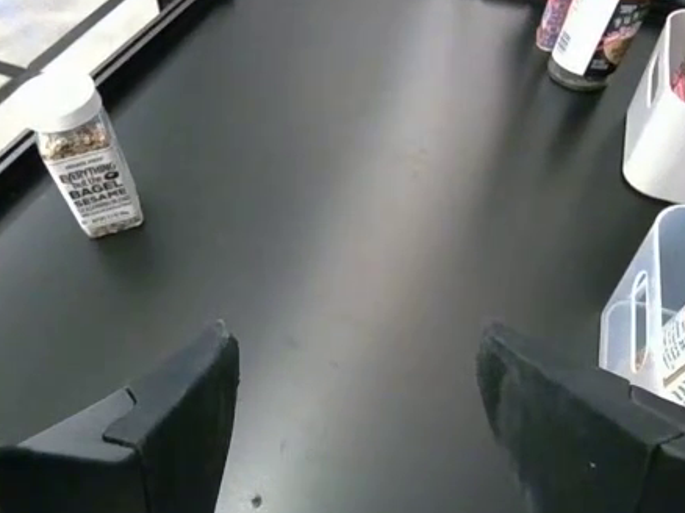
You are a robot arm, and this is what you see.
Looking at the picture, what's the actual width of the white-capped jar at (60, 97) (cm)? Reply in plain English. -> Just about 4.4 cm.
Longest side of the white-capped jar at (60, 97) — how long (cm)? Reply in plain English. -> Looks like 11.2 cm.
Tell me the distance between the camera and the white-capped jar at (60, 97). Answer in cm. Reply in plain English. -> It's 29.6 cm away.
